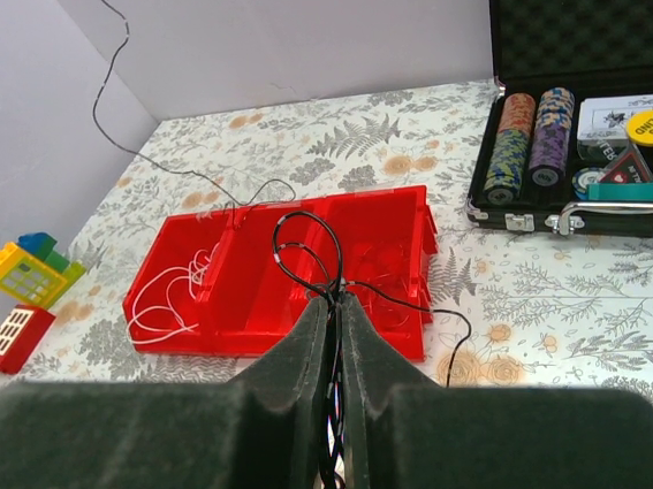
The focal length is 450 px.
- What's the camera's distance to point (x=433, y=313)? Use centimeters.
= 47.3
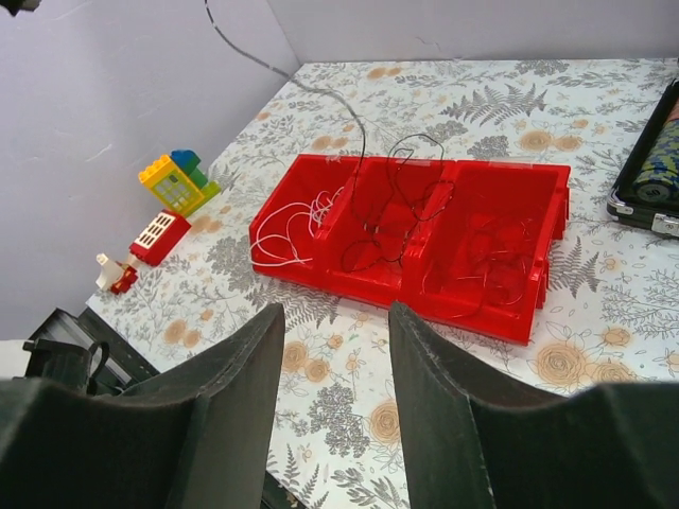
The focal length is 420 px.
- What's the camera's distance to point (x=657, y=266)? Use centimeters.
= 40.0
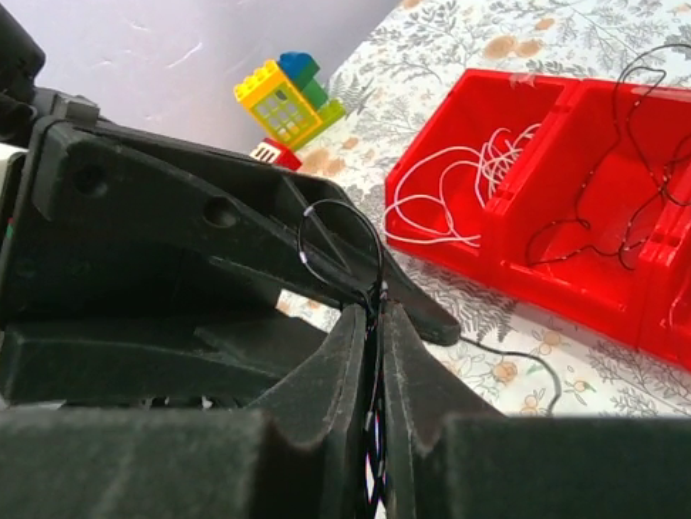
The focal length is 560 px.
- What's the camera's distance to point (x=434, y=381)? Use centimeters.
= 9.1
